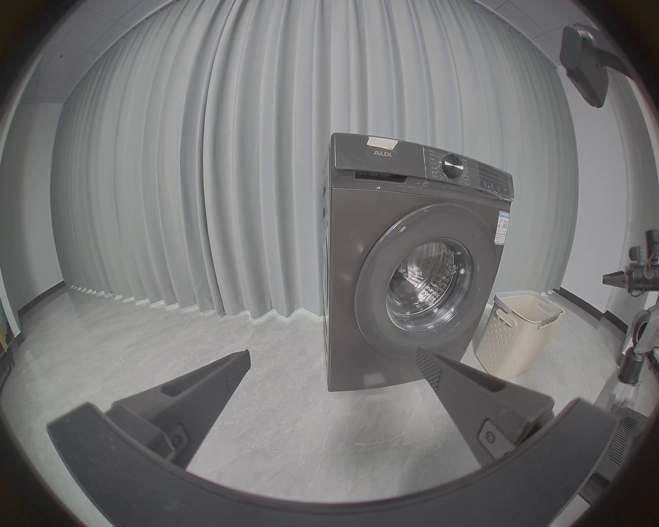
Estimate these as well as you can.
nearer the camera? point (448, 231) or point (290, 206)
Pretty sure it's point (448, 231).

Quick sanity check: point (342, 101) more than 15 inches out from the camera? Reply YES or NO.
YES.

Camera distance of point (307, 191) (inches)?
Point (307, 191) sits about 33.5 inches away.

